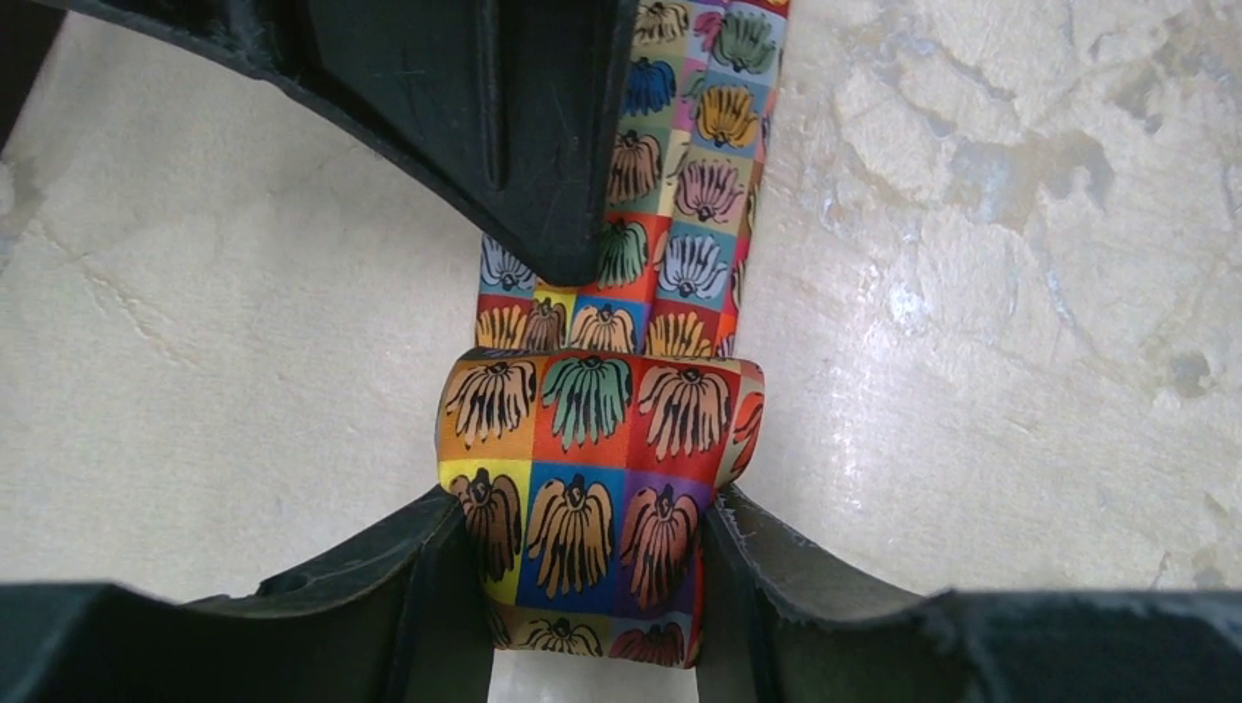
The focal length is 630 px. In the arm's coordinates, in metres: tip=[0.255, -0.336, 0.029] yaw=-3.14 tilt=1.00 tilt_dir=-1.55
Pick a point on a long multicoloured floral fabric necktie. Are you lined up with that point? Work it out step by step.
Long multicoloured floral fabric necktie: at (596, 435)
Going straight down, the gripper lands at: (597, 458)
Offset right in the picture ≈ 0.002 m
Offset up in the picture ≈ 0.004 m
Picture right, in the arm's axes = (cos(yaw), sin(yaw)) = (cos(-3.14), sin(-3.14)) = (-1.000, -0.002)
Picture up, in the arm's axes = (-sin(yaw), cos(yaw)) = (0.002, -1.000)
Move = offset right × picture right + offset up × picture up = 0.002 × (-1.000, -0.002) + 0.004 × (0.002, -1.000) = (-0.002, -0.004) m
Goal = tip + move = (0.255, -0.336) + (-0.002, -0.004) = (0.253, -0.340) m
Distance to move = √((-0.002)² + (-0.004)²) = 0.004 m
Lined up (within 0.02 m)? 0.004 < 0.02, so yes
